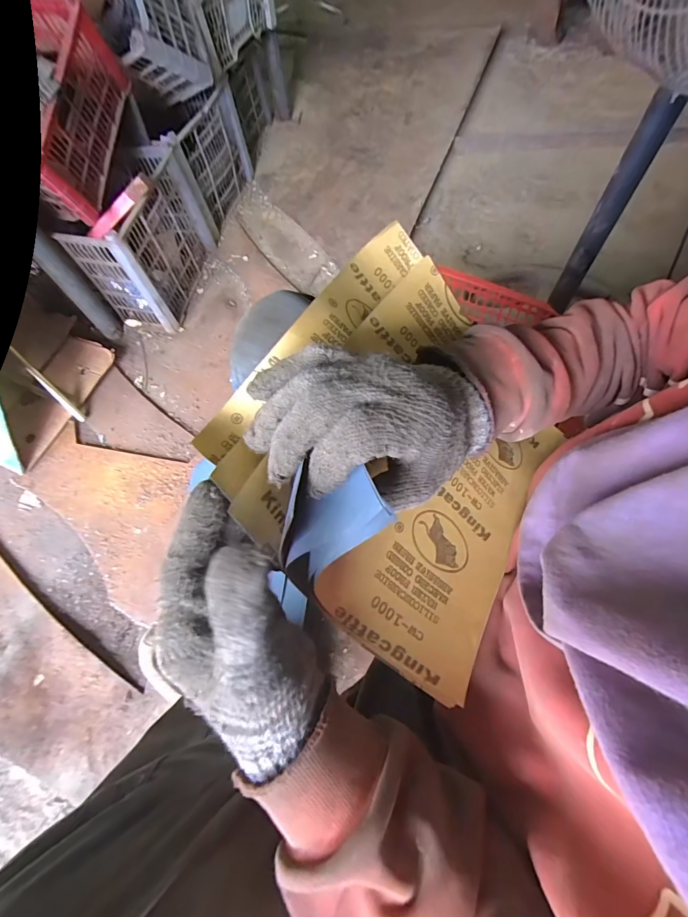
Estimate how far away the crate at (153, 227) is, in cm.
87.4
